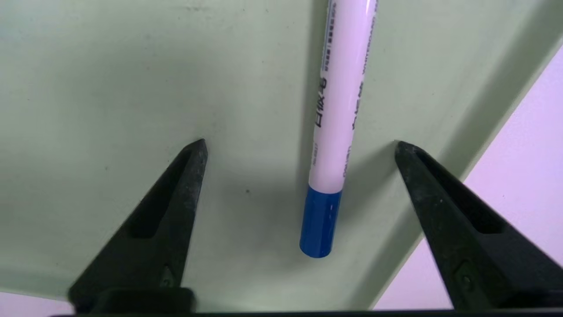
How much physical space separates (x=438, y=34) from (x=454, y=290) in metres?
0.088

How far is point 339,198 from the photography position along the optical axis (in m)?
0.124

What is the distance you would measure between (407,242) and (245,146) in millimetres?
95

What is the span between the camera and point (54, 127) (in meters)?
0.117

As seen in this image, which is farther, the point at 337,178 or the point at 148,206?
the point at 337,178

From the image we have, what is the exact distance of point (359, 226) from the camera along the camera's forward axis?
147mm

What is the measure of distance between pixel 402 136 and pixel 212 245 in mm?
109

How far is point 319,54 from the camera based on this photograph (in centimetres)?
10.6

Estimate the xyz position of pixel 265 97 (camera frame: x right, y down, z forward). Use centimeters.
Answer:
(-0.6, -2.5, 11.4)

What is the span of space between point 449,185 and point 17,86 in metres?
0.164

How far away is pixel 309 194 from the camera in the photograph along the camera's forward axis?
0.124 m

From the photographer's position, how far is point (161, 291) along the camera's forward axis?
0.199ft

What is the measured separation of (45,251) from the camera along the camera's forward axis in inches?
5.90

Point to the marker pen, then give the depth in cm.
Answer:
[336, 110], 10.2 cm

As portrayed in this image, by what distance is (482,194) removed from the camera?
142 millimetres

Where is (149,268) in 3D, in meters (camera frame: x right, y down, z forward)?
(-0.032, 0.026, 0.068)

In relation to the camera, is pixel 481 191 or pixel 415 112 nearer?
pixel 415 112

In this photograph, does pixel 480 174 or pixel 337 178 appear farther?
pixel 480 174
